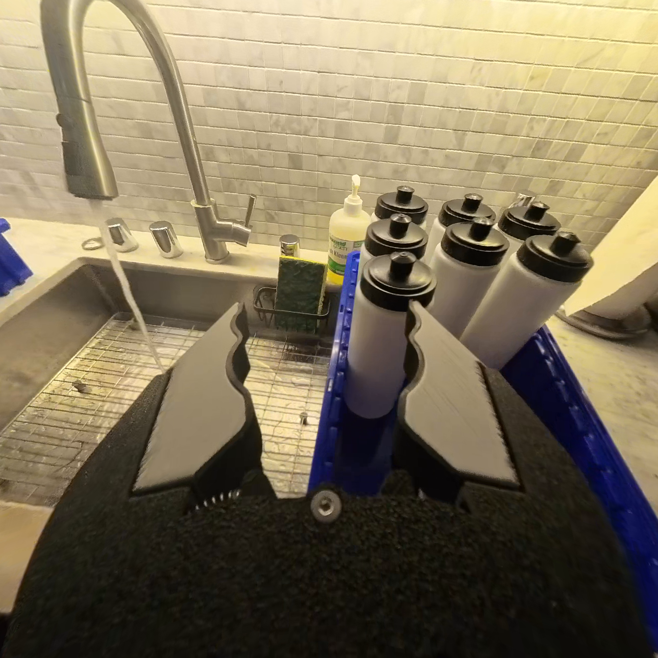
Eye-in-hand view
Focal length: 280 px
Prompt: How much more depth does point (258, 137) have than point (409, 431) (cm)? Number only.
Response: 42.6

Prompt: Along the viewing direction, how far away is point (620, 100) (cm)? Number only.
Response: 40.9

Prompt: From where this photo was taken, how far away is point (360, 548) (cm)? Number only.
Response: 4.6

